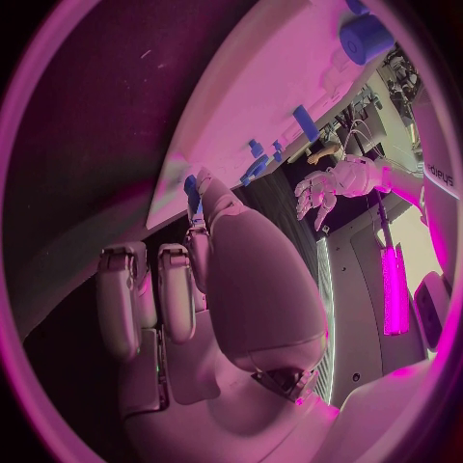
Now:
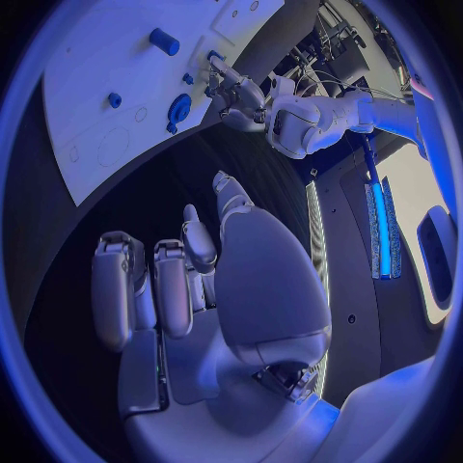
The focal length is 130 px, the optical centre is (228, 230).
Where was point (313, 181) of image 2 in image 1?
[324, 238]
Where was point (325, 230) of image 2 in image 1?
[334, 287]
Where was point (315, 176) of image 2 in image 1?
[327, 232]
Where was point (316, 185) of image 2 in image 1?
[327, 242]
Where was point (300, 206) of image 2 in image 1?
[312, 262]
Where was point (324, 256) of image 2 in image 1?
[332, 310]
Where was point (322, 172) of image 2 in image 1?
[334, 229]
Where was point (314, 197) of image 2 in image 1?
[325, 252]
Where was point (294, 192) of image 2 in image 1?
[307, 247]
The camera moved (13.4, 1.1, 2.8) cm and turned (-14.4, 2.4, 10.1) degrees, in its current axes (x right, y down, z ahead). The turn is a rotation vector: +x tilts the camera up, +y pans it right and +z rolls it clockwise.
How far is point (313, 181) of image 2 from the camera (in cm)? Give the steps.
Match in image 1: (324, 238)
Lens distortion: too large to triangulate
Estimated depth ≈ 239.0 cm
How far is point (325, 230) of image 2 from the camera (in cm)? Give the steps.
Match in image 1: (334, 287)
Lens distortion: too large to triangulate
Estimated depth ≈ 150.3 cm
